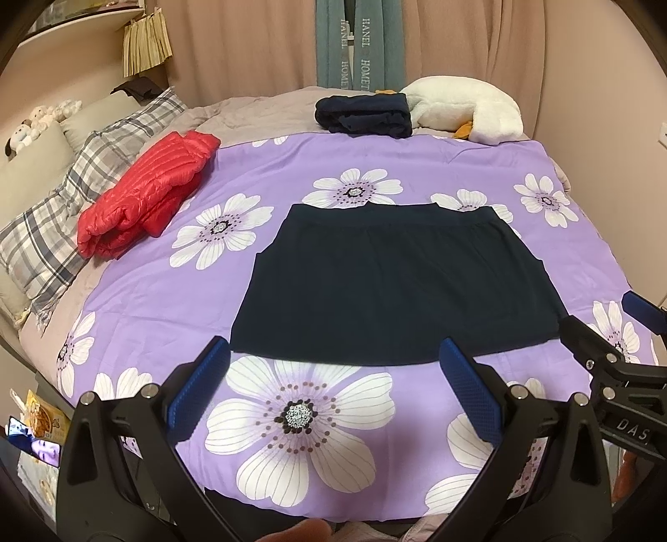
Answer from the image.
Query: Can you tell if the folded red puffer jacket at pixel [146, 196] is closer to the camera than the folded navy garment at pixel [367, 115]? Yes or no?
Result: Yes
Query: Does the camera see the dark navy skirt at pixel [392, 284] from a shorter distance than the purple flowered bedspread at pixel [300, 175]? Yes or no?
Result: Yes
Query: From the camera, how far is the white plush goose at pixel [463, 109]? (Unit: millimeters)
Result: Looks like 669 mm.
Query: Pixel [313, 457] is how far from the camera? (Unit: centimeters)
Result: The depth is 24.2 cm.
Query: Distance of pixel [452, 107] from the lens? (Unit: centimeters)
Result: About 68.4 cm.
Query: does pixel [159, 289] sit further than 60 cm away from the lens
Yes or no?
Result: No
